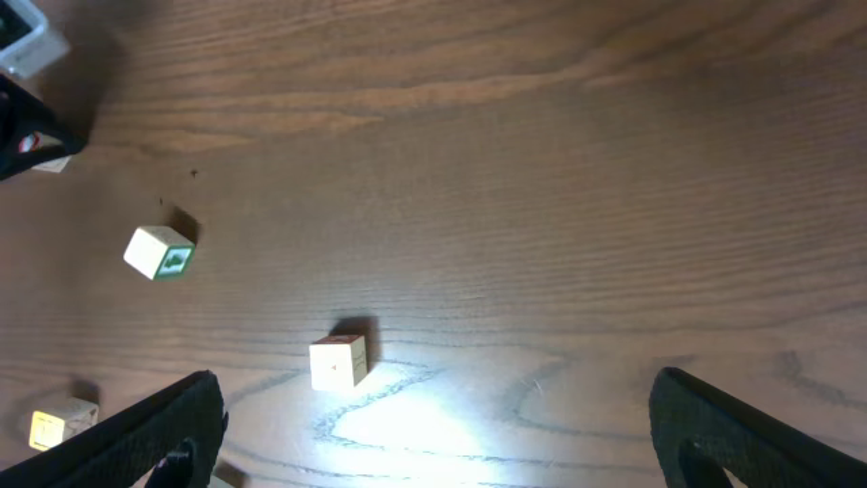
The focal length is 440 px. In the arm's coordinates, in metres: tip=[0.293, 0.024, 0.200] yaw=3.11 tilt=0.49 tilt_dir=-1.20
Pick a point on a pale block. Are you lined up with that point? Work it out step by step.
Pale block: pixel (61, 420)
Going straight down, the gripper lands at: (493, 298)
Error right in the image ≈ -0.334 m
Error up in the image ≈ -0.105 m
Image right, in the arm's axes = (cos(yaw), sin(yaw)) = (cos(3.11), sin(3.11)) = (-1.000, 0.032)
Image up, in the arm's axes = (-sin(yaw), cos(yaw)) = (-0.032, -1.000)
Move = error right · image right + error up · image up = -0.334 · (-1.000, 0.032) + (-0.105) · (-0.032, -1.000) = (0.337, 0.094) m
Target = tip + move = (0.293, 0.024) + (0.337, 0.094) = (0.630, 0.118) m
Distance to move = √(0.337² + 0.094²) = 0.350 m
Lined up (within 0.02 m)? 0.350 ≥ 0.02, so no
